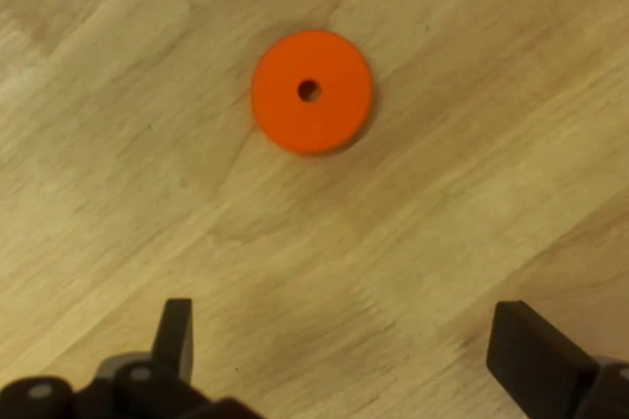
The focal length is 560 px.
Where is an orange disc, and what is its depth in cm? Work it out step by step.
Location: (312, 78)
Edges: (311, 30), (311, 154)
Size in pixels = 154 - 30 = 124 px
Actual size: about 3.8 cm
Depth = focal length * actual size / size in pixels = 560 * 3.8 / 124 = 17.2 cm
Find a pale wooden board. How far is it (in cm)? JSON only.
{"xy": [17, 177], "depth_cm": 19.3}
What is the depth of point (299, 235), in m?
0.190
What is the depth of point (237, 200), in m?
0.190
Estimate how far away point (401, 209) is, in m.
0.187
